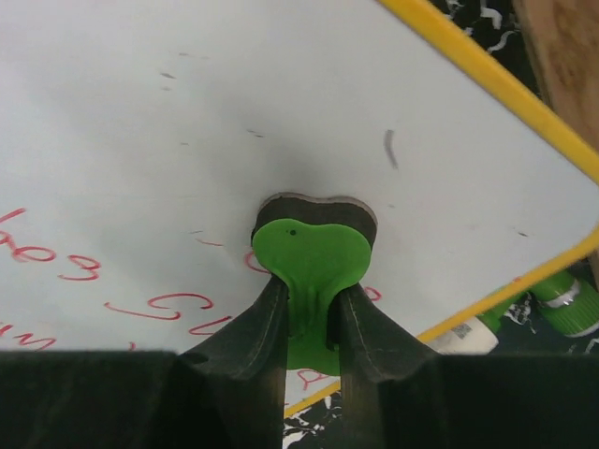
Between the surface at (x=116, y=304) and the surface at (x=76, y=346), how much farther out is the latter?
2.9 cm
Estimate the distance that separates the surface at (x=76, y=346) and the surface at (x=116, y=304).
5.2 cm
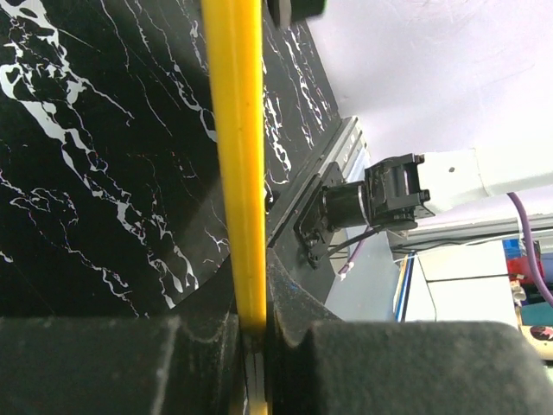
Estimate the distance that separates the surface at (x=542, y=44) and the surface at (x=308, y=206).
46.0 cm
